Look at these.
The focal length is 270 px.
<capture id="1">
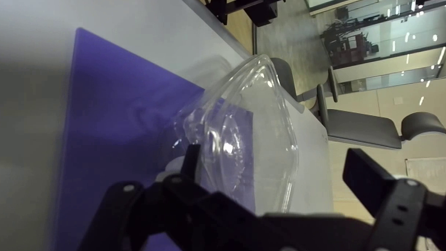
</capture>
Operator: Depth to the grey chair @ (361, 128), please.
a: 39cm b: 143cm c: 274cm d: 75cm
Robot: b
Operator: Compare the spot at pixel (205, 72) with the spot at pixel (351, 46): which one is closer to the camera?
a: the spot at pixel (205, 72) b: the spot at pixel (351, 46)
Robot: a
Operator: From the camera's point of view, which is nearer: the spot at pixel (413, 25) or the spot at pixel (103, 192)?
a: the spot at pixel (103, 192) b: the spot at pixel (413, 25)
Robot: a
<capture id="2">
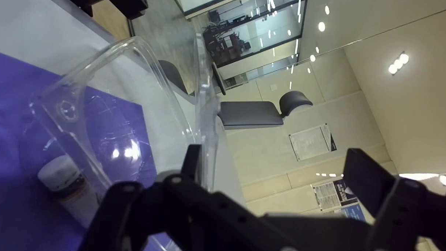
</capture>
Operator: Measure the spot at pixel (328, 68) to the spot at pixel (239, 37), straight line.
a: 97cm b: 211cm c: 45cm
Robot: b
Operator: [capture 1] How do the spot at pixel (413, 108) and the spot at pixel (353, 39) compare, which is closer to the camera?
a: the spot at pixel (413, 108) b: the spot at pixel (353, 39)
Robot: a
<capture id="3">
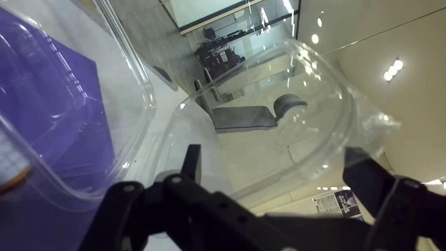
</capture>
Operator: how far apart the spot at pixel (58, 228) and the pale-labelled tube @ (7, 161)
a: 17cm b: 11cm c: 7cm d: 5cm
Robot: c
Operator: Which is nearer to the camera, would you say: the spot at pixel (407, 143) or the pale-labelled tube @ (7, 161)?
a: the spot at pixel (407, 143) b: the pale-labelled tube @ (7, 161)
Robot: b
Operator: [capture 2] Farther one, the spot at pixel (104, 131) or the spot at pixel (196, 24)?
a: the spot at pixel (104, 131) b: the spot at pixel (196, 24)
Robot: b
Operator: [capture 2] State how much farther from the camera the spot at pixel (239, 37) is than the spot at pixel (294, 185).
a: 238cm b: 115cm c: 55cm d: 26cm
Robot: b
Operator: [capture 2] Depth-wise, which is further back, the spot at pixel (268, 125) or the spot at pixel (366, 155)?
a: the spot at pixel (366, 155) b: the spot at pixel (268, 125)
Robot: b
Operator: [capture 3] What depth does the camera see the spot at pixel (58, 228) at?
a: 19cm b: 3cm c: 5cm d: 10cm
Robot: a
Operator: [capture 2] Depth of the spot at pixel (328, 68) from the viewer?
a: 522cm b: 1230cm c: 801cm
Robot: a
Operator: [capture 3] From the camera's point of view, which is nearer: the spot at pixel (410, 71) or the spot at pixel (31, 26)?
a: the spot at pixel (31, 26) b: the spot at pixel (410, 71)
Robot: a
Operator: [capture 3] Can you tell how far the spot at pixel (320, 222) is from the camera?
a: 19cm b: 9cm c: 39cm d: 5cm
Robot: b
